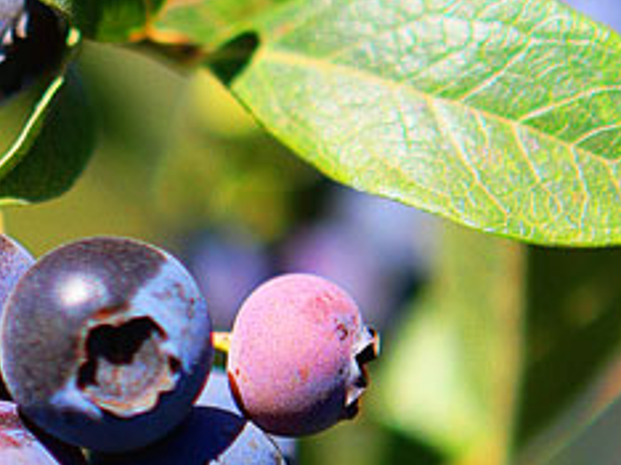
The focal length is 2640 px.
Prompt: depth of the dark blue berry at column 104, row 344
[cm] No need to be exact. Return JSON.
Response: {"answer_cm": 18}

